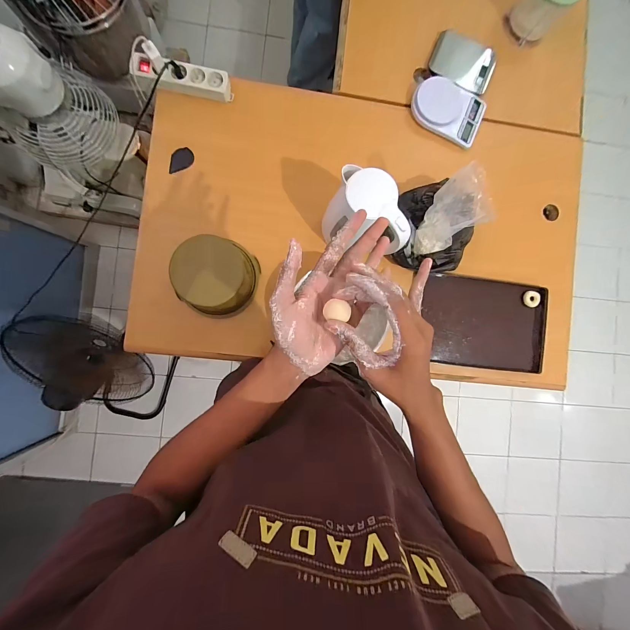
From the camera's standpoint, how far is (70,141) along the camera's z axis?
3.227 feet

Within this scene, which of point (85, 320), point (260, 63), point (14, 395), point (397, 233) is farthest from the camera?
point (260, 63)

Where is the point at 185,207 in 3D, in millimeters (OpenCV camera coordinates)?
(-322, -267, 728)

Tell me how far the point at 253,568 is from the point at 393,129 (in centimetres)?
91.2

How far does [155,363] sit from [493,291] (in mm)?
1397

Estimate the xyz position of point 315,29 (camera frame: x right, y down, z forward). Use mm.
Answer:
(1, -1068, 1092)

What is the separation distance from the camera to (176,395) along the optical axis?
4.587ft

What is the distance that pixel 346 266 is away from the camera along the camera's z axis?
332mm

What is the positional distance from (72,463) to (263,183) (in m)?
1.521

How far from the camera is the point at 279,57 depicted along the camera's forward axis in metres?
1.523

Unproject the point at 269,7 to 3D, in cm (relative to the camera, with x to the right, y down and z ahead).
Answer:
(-22.6, -151.8, 143.9)

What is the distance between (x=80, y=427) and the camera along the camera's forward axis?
1.347 m

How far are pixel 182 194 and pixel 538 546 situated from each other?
2.398 m

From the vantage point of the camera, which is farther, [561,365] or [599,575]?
[599,575]

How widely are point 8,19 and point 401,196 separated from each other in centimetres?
133.5

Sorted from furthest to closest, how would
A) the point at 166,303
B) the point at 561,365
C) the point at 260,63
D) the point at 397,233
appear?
1. the point at 260,63
2. the point at 561,365
3. the point at 166,303
4. the point at 397,233

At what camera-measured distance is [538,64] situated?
0.875 m

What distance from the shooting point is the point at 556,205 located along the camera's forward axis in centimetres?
81.8

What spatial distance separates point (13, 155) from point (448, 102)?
170.0 centimetres

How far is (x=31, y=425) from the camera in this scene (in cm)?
118.7

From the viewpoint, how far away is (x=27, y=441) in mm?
1182
